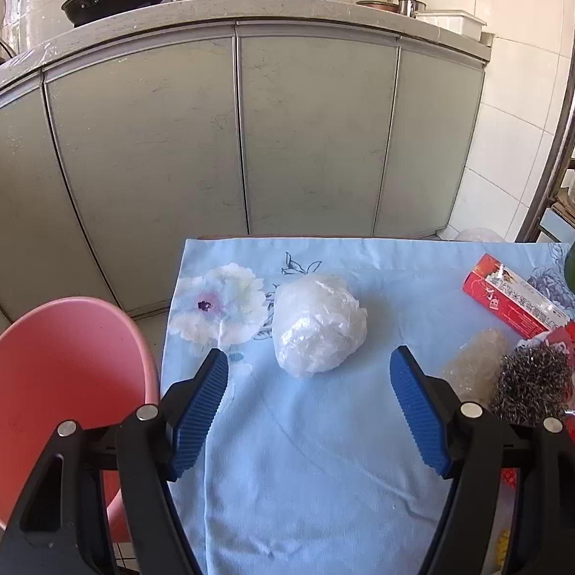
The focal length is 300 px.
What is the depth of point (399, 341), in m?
0.22
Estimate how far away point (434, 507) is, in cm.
12.7
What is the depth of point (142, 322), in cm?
77.5
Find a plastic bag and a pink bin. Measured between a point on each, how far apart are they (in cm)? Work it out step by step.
Plastic bag: at (319, 324), depth ≈ 16.6 cm
Pink bin: at (76, 359), depth ≈ 24.4 cm
Offset in the image plane ≈ 26.8 cm
Depth offset = 24.4 - 16.6 = 7.8 cm
Straight-line distance = sqrt(offset in the image plane^2 + depth offset^2) = sqrt(26.8^2 + 7.8^2) = 27.9 cm
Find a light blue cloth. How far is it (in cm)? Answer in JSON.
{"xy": [309, 478], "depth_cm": 14.4}
